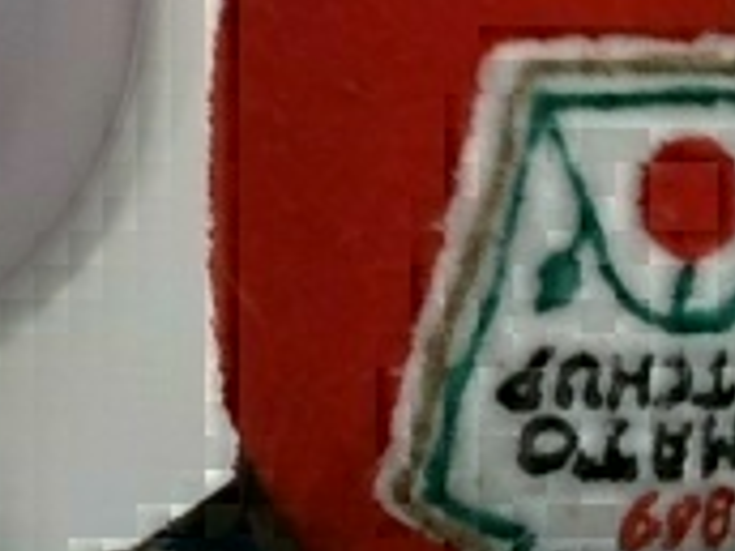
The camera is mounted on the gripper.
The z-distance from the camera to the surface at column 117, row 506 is 0.351 meters.
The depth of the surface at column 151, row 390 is 0.355 meters.
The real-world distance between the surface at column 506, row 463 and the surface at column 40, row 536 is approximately 0.243 meters.
